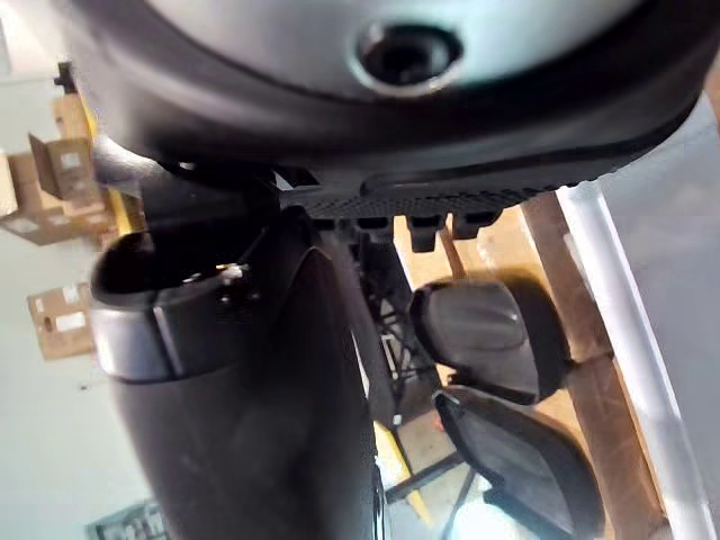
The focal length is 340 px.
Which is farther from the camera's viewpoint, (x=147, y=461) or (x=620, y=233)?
(x=620, y=233)

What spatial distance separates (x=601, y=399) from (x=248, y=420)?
0.437m

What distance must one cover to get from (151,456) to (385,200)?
0.235ft

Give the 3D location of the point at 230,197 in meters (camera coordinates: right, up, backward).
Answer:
(-0.025, 0.014, -0.061)

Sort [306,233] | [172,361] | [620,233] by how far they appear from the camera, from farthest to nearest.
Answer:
[620,233] > [306,233] > [172,361]

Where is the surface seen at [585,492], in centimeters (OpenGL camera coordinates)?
(26.1, -26.0, -40.4)

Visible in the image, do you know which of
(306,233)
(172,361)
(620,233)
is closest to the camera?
(172,361)

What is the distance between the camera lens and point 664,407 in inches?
11.86

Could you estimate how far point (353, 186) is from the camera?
72mm

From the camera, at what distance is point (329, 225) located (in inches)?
4.07

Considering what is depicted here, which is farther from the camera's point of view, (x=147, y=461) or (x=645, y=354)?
(x=645, y=354)

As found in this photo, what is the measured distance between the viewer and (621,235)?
27.3 centimetres

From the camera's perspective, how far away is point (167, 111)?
51mm

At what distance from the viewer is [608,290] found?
0.933 feet

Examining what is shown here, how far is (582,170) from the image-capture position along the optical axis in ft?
0.228

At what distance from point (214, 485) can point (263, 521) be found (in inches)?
0.49

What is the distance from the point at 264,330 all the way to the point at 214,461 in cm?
2.5

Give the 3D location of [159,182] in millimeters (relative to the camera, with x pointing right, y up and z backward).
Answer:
(-38, 17, -62)

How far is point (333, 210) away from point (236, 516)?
0.069m

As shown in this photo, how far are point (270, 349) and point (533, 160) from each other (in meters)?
0.060

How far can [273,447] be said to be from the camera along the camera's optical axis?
0.064 metres

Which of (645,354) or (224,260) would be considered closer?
(224,260)

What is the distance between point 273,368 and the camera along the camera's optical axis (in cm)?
6.3
